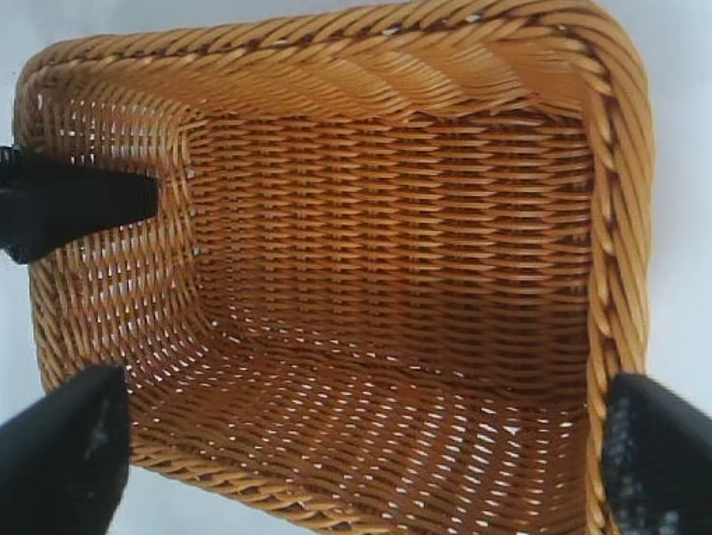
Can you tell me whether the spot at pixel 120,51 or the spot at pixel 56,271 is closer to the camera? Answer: spot at pixel 120,51
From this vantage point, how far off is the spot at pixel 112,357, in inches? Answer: 14.7
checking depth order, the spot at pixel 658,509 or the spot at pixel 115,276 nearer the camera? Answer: spot at pixel 658,509
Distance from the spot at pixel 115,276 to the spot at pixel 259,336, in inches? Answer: 3.2
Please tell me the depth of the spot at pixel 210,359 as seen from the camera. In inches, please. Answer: 15.3
